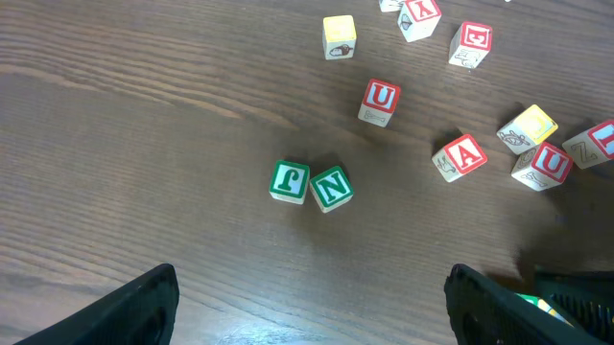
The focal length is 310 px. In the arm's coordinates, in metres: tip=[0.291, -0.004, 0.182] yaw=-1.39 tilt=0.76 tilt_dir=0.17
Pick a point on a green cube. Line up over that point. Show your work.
Green cube: at (329, 185)
Going straight down, the gripper lands at: (304, 274)
Gap right in the picture ≈ 0.019 m
Gap up in the picture ≈ 0.073 m
Picture right, in the arm's axes = (cos(yaw), sin(yaw)) = (cos(-1.39), sin(-1.39)) = (0.180, -0.984)
Picture up, in the arm's axes = (-sin(yaw), cos(yaw)) = (0.984, 0.180)
Move = gap right * picture right + gap up * picture up = 0.019 * (0.180, -0.984) + 0.073 * (0.984, 0.180) = (0.075, -0.006) m
Target = tip + move = (0.291, -0.004) + (0.075, -0.006) = (0.366, -0.010) m
Length of the move = sqrt(0.075^2 + (-0.006)^2) = 0.075 m
Lined up before the move (within 0.02 m)? 0.075 >= 0.02, so no
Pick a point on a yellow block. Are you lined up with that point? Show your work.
Yellow block: at (340, 30)
Going straight down, the gripper lands at: (304, 274)
Gap right in the picture ≈ 0.031 m
Gap up in the picture ≈ 0.232 m
Picture right, in the arm's axes = (cos(yaw), sin(yaw)) = (cos(-1.39), sin(-1.39)) = (0.180, -0.984)
Picture up, in the arm's axes = (-sin(yaw), cos(yaw)) = (0.984, 0.180)
Move = gap right * picture right + gap up * picture up = 0.031 * (0.180, -0.984) + 0.232 * (0.984, 0.180) = (0.234, 0.011) m
Target = tip + move = (0.291, -0.004) + (0.234, 0.011) = (0.525, 0.007) m
Length of the move = sqrt(0.234^2 + 0.011^2) = 0.234 m
Lined up (within 0.02 m)? 0.234 >= 0.02, so no
